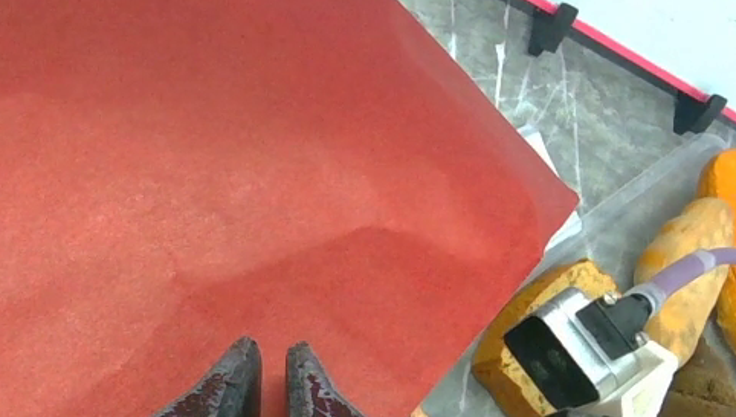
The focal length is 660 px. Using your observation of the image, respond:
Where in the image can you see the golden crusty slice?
(503, 364)

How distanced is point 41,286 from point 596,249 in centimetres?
40.7

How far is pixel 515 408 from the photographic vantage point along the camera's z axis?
0.393 metres

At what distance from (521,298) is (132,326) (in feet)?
1.025

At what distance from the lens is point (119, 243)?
151 millimetres

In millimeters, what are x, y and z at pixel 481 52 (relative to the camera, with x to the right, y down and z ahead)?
(77, -106, 477)

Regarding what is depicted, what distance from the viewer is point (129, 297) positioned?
0.147 meters

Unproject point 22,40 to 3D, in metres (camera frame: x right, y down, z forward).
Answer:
(-0.091, -0.044, 0.169)

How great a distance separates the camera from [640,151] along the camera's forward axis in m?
0.529

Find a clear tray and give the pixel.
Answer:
(608, 216)

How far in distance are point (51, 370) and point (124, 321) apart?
19mm

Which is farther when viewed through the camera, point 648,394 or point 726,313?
point 726,313

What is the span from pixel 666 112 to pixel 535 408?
29.2cm

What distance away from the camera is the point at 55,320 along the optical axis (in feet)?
0.454

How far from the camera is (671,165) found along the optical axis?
51.3 cm

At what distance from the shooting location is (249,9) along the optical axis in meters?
0.200

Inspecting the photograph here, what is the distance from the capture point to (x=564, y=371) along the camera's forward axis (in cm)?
25.6

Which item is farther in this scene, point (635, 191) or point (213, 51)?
point (635, 191)

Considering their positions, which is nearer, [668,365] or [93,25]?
[93,25]
